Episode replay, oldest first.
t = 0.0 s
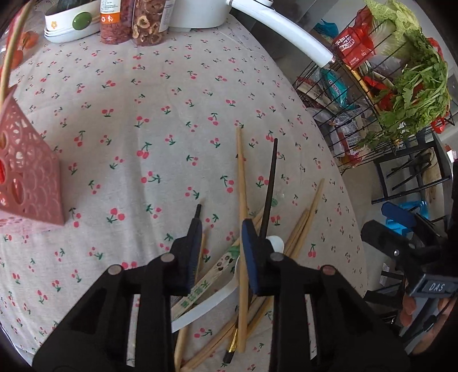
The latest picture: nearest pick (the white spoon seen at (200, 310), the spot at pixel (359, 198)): The white spoon seen at (200, 310)
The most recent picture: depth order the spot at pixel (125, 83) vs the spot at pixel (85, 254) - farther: The spot at pixel (125, 83)
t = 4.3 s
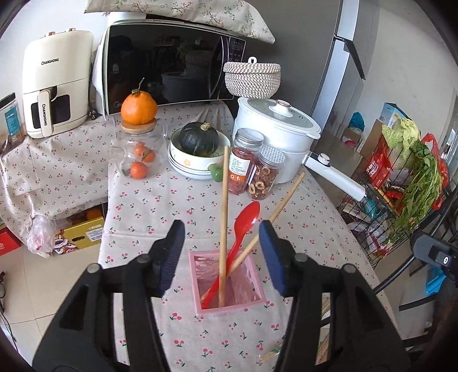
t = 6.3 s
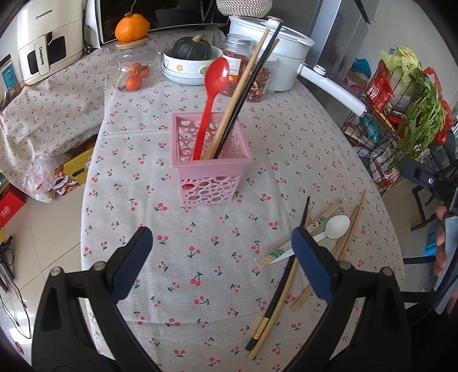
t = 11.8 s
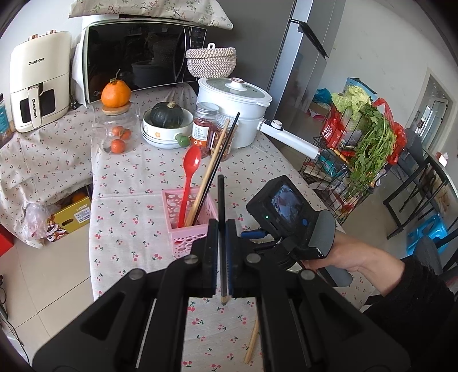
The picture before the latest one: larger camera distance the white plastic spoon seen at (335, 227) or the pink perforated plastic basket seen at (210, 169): The white plastic spoon
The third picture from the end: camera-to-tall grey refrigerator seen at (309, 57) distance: 48.2 cm
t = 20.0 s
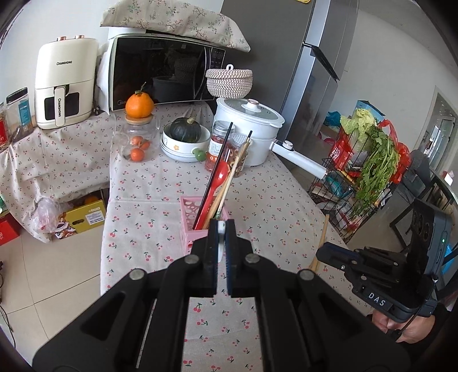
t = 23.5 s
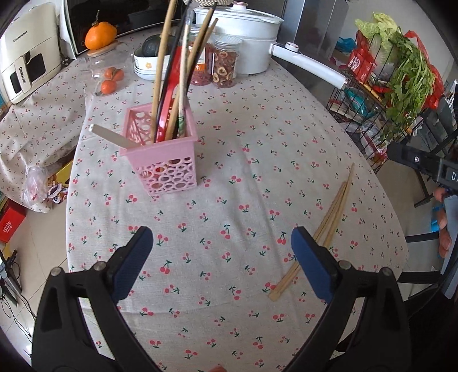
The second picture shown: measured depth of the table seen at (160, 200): 35.8 cm
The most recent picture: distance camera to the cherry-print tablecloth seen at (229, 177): 25.5 cm
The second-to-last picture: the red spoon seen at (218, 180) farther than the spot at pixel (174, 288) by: 24.1 cm
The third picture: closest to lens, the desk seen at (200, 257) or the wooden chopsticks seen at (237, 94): The wooden chopsticks
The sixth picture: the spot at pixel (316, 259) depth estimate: 7.2 cm
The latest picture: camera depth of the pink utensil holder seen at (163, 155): 16.6 cm
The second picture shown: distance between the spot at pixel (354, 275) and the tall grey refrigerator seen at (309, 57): 71.6 cm
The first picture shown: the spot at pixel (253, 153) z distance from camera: 19.8 cm
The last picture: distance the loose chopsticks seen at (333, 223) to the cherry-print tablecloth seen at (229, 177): 17.7 cm
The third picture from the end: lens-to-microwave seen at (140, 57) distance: 41.6 cm
